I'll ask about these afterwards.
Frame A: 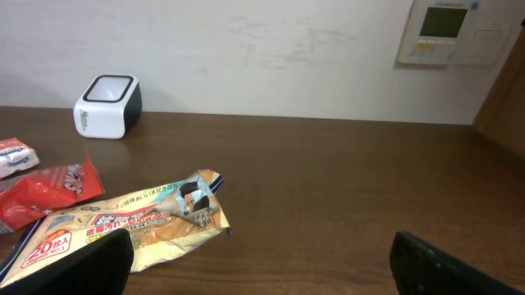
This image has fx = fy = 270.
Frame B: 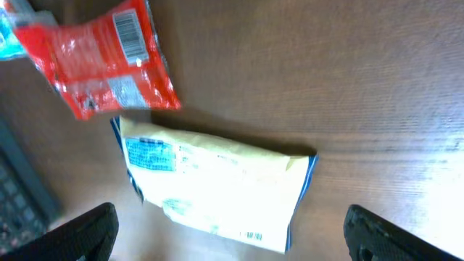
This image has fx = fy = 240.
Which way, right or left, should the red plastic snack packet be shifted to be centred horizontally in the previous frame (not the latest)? right
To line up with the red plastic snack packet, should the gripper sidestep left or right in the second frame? left
